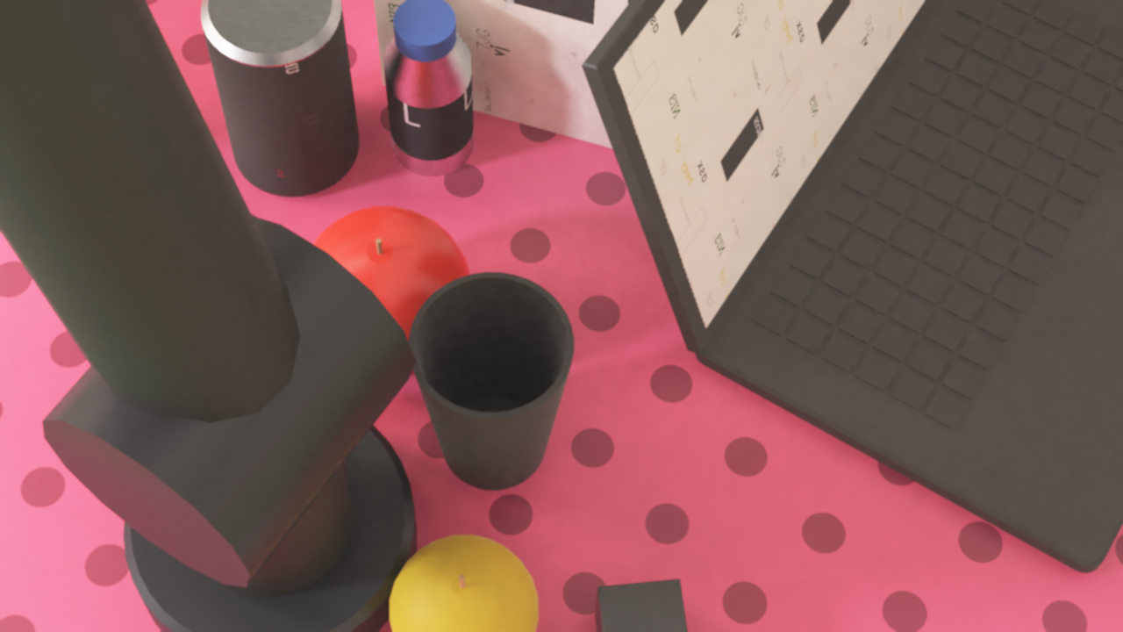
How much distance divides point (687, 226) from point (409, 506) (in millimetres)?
182

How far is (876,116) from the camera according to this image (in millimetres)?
985

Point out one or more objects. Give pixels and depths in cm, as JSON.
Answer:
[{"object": "can", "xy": [284, 91], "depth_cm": 88.1}, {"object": "bottle", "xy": [429, 89], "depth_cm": 91.0}]

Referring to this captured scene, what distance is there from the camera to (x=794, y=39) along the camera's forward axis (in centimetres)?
90.2

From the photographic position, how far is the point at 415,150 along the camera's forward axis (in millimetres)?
956

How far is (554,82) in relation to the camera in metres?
0.950

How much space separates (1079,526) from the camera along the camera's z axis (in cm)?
87.6

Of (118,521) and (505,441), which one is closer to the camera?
(505,441)

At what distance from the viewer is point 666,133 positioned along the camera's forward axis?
2.720ft

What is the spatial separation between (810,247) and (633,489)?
0.157 m

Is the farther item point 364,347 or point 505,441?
point 505,441

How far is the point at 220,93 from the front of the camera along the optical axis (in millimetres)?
909

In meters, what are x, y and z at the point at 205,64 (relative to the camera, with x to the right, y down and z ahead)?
(-0.192, -0.135, 1.007)

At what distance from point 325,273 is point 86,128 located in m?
0.164

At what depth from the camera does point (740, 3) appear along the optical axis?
0.850 m

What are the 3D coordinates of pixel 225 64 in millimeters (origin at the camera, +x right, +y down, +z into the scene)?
(-157, -117, 873)

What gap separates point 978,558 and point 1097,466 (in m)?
0.074

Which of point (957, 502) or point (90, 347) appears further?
point (957, 502)
